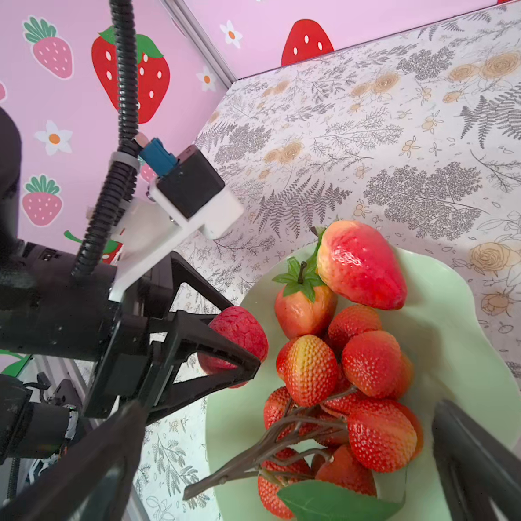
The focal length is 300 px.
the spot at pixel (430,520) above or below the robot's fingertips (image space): Below.
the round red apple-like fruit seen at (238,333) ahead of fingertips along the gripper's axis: 8.9 cm.
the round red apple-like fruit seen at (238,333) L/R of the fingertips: Left.
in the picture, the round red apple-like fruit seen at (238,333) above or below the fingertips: Above.
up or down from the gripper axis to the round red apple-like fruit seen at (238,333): Down.
